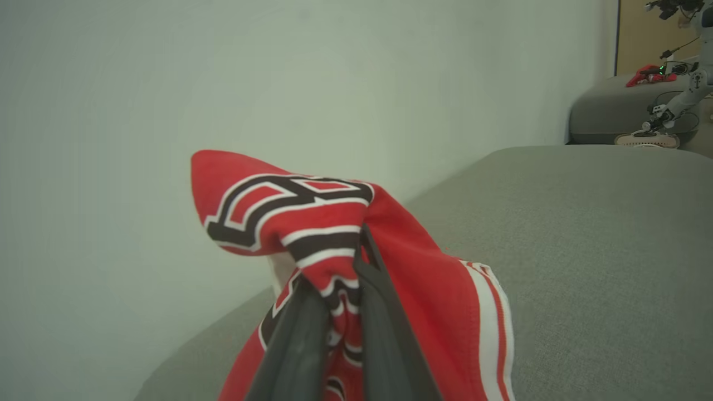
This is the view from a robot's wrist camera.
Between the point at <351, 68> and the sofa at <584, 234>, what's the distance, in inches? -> 17.1 inches
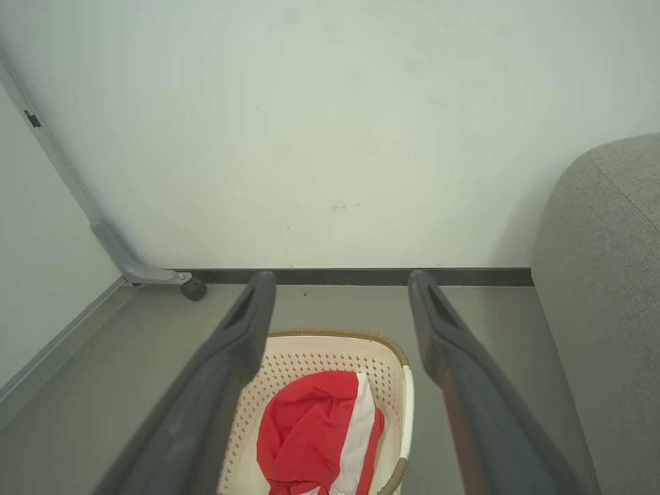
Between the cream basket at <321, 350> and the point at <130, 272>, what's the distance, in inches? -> 25.1 inches
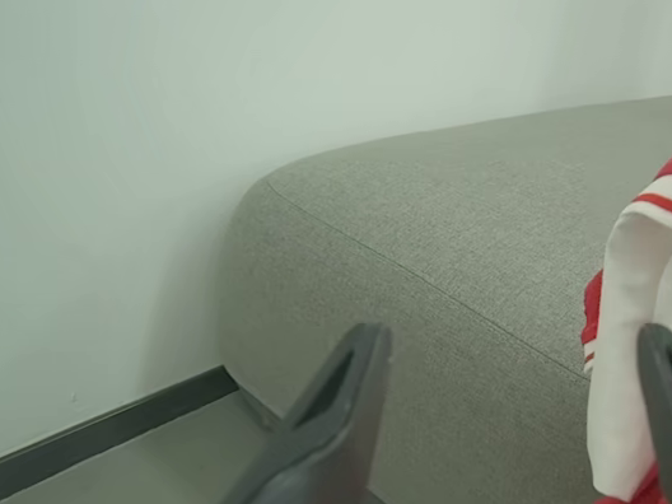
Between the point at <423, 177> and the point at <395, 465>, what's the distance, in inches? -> 10.6 inches
